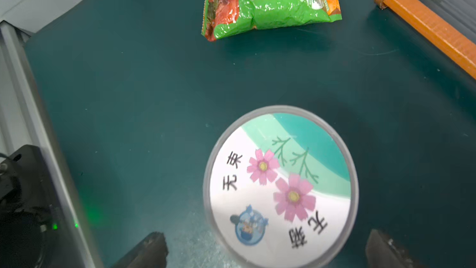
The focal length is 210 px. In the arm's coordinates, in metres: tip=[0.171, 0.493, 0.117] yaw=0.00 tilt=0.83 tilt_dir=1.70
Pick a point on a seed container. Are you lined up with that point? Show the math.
Seed container: pixel (282, 189)
Where the gripper would land if it went straight down: (268, 242)
Gap right in the image ≈ 0.008 m
Gap up in the image ≈ 0.024 m
Image right, in the arm's axes = (cos(yaw), sin(yaw)) = (cos(0.00), sin(0.00)) = (1.000, 0.000)
Image up, in the arm's axes = (-sin(yaw), cos(yaw)) = (0.000, 1.000)
Move = gap right · image right + gap up · image up = 0.008 · (1.000, 0.000) + 0.024 · (0.000, 1.000) = (0.008, 0.024) m
Goal = tip + move = (0.171, 0.493) + (0.008, 0.024) = (0.179, 0.517) m
Length of the move = √(0.008² + 0.024²) = 0.025 m
Lined up (within 0.02 m)? 0.025 ≥ 0.02, so no
